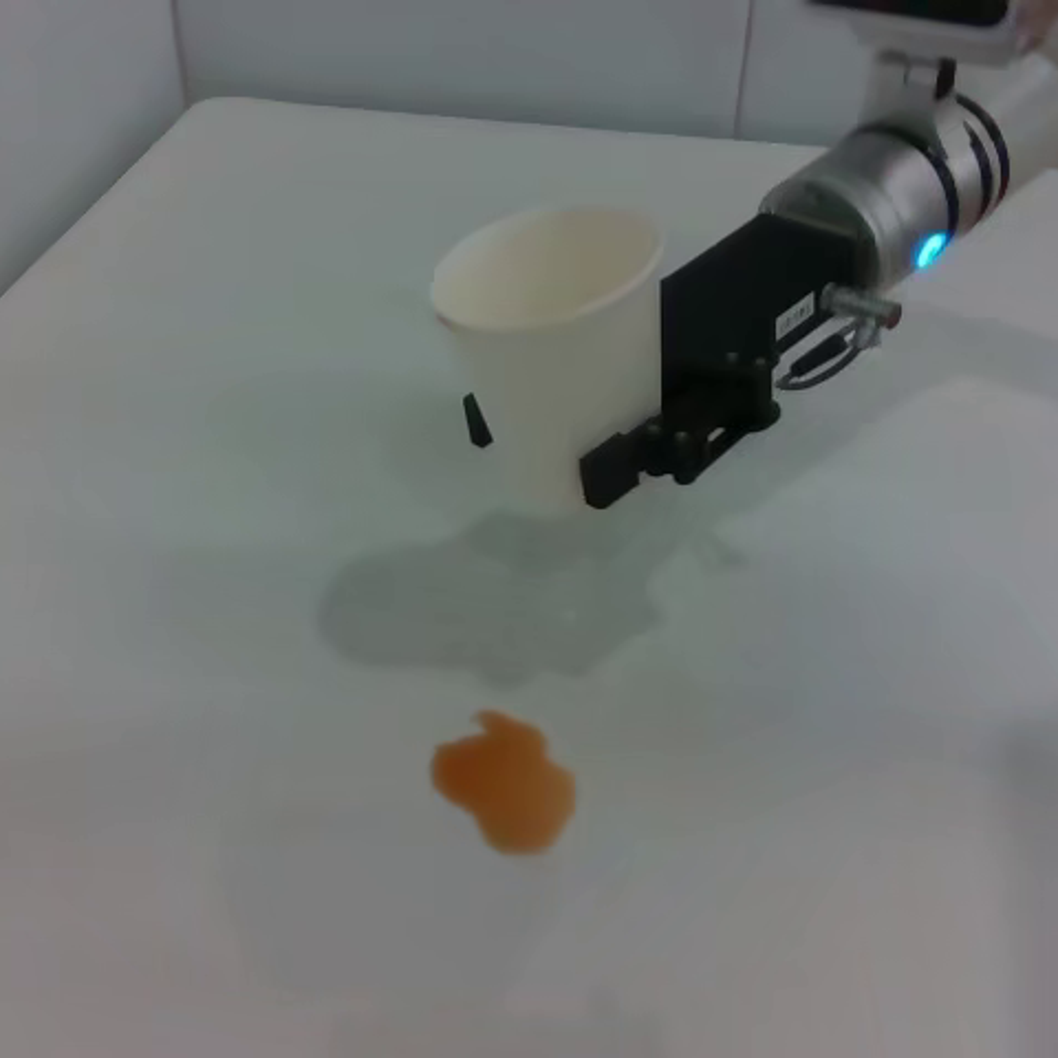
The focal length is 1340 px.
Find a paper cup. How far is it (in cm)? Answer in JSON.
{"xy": [545, 298], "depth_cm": 44.1}
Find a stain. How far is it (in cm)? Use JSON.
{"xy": [501, 776], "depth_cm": 47.2}
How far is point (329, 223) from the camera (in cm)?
81.3
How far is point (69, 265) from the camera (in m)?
0.765
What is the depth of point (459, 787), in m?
0.468
